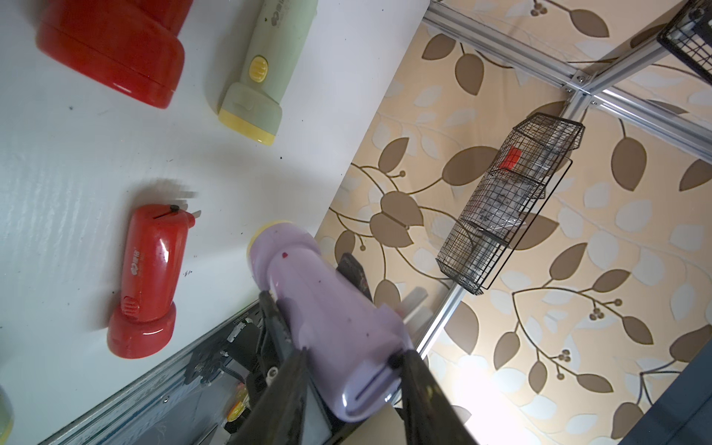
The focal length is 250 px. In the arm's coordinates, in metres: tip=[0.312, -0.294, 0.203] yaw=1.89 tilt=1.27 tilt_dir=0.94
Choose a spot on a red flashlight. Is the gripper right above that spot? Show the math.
Red flashlight: pixel (142, 322)
Where the gripper would land: (2, 143)
Offset right in the image ≈ -0.084 m (as if seen from straight overhead; perspective puts the point's pixel right of the landing spot)
Offset up in the image ≈ -0.110 m
Image right, in the arm's axes = (cos(yaw), sin(yaw)) = (cos(1.89), sin(1.89)) = (-0.314, 0.949)
Image up, in the arm's axes = (-sin(yaw), cos(yaw)) = (-0.949, -0.314)
Move = offset right × image right + offset up × image up = -0.084 × (-0.314, 0.949) + (-0.110) × (-0.949, -0.314) = (0.131, -0.045) m
New position = tip + move = (0.312, -0.294) + (0.131, -0.045) = (0.443, -0.339) m
Distance to move = √(0.131² + (-0.045)²) = 0.139 m
Lined up (within 0.02 m)? 0.139 ≥ 0.02, so no
